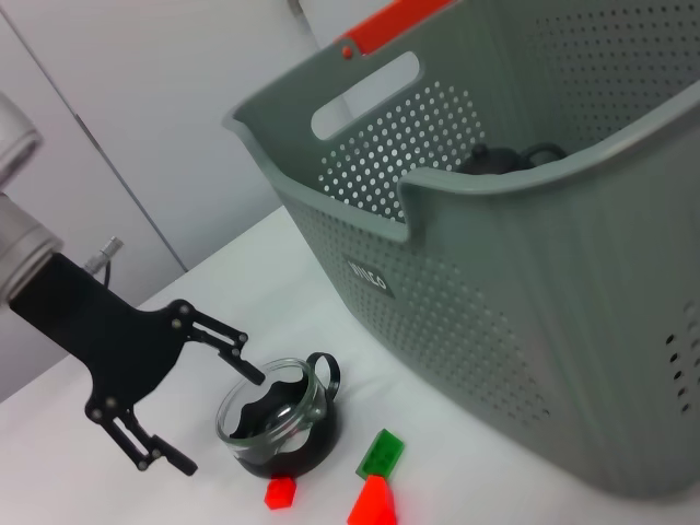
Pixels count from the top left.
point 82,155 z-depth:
0.79 metres.
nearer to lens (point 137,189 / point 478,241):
Point 478,241.
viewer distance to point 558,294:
0.24 metres.
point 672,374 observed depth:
0.27 metres.
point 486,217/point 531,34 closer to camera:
Point 486,217.
